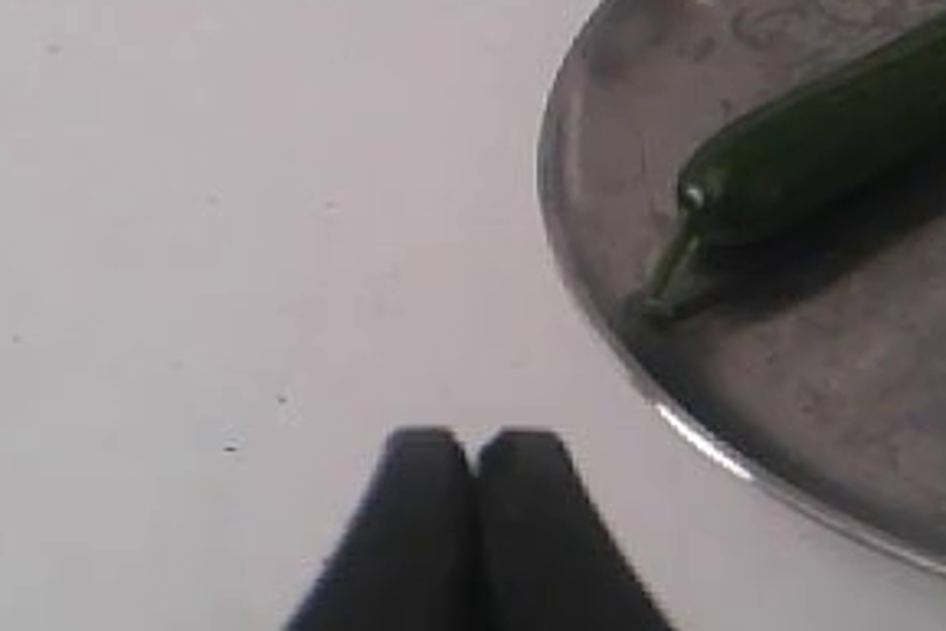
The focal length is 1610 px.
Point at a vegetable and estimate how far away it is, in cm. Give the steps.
Pixel: (767, 171)
Endpoints: (847, 64), (900, 158)
Size in pixels = √((900 - 847)² + (158 - 64)²) = 108 px
Real size ≈ 2.1 cm
Depth = focal length × real size / size in pixels = 1610 × 2.1 / 108 = 31.3 cm
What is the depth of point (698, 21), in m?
0.374
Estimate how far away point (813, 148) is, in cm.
30.0
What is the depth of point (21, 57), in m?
0.414
